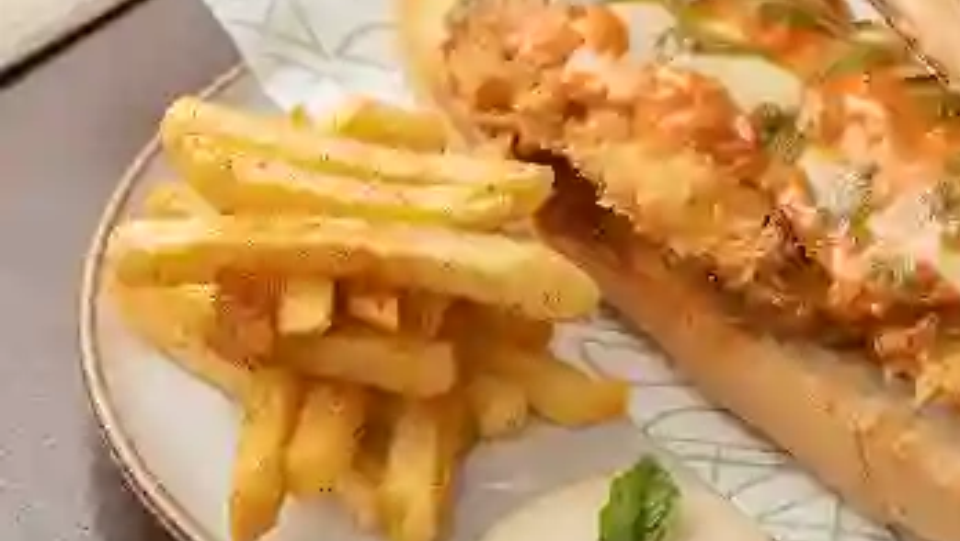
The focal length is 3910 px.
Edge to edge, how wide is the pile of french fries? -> ~0.11 m
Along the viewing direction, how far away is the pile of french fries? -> ~0.85 m
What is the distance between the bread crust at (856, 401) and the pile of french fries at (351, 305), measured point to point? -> ~0.12 m
